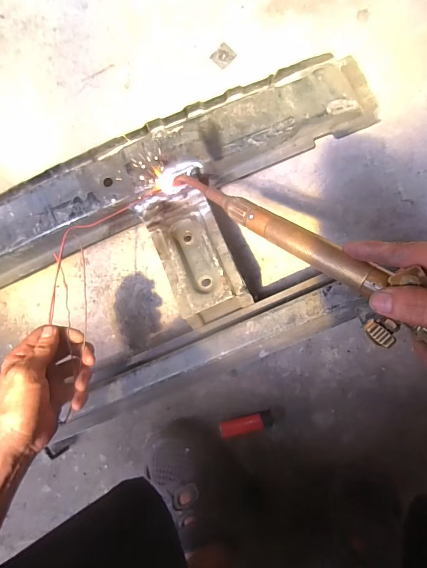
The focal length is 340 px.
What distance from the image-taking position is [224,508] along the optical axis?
1.550 feet

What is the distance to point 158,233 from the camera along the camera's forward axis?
47.9 centimetres

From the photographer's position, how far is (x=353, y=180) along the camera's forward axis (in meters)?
0.515

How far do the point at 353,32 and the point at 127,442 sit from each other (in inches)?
29.16

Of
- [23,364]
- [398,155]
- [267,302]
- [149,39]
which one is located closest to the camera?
[23,364]

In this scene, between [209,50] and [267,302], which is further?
[209,50]

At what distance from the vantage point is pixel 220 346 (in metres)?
0.442

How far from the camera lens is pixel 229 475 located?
495 mm

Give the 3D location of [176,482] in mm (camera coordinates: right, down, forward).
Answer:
(-53, 287, 489)

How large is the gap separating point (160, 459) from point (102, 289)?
0.280 metres

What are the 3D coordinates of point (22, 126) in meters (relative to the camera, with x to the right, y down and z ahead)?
(-0.337, -0.278, 0.598)

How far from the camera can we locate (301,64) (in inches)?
19.75

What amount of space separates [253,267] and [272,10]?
1.370 feet

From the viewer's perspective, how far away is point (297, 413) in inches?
20.40

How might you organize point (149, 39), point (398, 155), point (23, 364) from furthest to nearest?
point (149, 39) → point (398, 155) → point (23, 364)

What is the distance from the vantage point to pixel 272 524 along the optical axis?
20.17 inches

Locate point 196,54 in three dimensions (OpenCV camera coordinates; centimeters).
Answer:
(-2.8, -38.2, 56.3)

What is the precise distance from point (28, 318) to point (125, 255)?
0.203 m

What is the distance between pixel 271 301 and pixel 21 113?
54.7 cm

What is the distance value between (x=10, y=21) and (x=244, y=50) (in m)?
0.429

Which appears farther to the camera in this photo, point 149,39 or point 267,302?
point 149,39

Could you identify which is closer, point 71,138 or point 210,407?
point 210,407

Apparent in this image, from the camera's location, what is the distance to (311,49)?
532 mm
